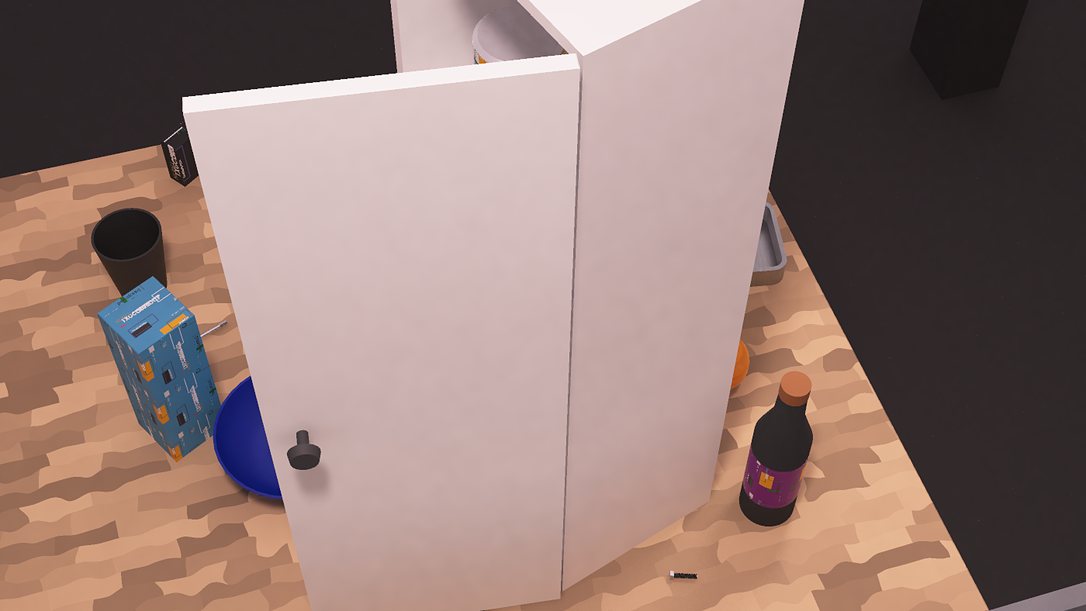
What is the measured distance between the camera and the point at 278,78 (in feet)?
10.66

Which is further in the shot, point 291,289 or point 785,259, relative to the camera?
point 785,259

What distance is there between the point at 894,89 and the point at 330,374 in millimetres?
2296

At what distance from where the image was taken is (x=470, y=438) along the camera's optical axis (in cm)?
131.2

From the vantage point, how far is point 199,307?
71.54 inches

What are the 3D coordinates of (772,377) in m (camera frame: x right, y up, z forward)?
(0.265, -0.083, 1.763)

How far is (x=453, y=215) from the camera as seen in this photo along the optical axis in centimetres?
107.4

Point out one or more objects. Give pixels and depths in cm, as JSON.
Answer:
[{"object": "cup", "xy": [129, 243], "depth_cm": 181.5}, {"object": "box", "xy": [163, 367], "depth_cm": 156.5}]

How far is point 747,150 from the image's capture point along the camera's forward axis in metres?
1.19

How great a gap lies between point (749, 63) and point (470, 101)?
233 millimetres

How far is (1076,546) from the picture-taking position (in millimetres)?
2594

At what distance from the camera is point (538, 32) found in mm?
1202

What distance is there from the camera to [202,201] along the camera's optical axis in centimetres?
191.6

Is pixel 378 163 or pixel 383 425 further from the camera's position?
pixel 383 425

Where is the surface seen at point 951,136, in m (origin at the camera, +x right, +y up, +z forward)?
(0.847, 0.351, 3.163)

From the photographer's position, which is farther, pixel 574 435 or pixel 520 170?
pixel 574 435

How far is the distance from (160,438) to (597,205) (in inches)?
29.82

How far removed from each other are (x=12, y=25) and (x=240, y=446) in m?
2.01
